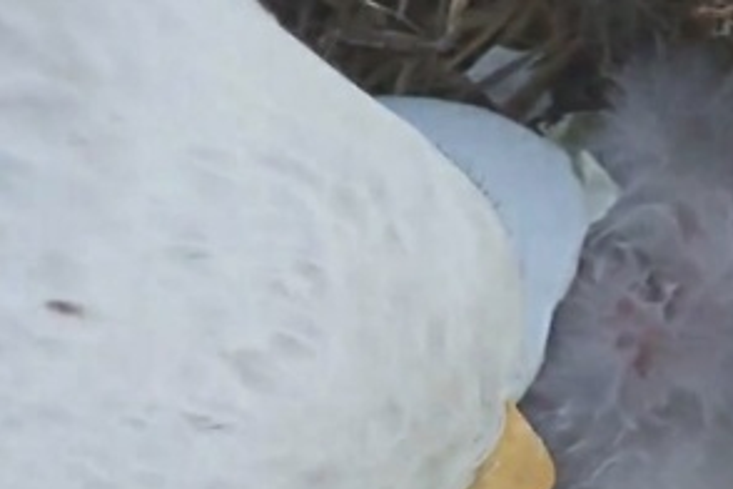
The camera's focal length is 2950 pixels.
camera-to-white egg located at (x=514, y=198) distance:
66 cm
